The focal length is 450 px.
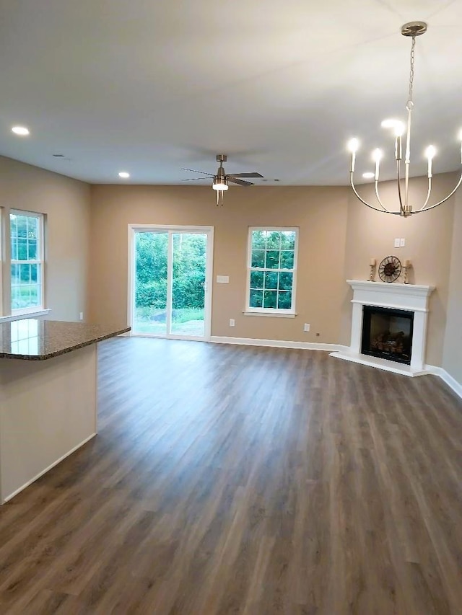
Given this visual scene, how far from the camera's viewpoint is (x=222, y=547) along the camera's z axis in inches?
92.6

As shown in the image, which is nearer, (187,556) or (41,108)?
(187,556)

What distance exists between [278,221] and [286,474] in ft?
17.0

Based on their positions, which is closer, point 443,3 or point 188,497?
point 443,3

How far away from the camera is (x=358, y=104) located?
3480 millimetres

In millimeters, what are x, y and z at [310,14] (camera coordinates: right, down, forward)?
(395, -1470, 2246)

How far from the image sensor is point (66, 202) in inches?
290

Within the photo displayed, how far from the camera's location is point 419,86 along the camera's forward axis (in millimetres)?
3123

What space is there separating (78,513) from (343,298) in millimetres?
5729

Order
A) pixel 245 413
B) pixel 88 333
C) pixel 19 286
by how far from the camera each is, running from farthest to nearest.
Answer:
1. pixel 19 286
2. pixel 245 413
3. pixel 88 333

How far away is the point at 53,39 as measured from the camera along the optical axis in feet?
8.54

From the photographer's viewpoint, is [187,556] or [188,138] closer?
[187,556]

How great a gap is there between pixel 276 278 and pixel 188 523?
5.64m

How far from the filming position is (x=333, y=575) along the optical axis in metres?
2.16

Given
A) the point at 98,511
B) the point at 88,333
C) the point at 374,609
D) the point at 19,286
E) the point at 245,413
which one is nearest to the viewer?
the point at 374,609

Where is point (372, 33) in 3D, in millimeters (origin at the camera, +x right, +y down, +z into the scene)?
(762, -1482, 2426)

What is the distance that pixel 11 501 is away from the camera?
2.71 metres

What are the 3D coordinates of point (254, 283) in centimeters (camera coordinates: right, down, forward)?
(41, -42, 790)

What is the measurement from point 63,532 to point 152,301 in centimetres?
600

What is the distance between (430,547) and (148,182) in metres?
6.76

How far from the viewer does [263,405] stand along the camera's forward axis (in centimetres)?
466

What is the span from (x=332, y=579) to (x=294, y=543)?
0.99ft

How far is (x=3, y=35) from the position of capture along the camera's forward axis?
2.56m
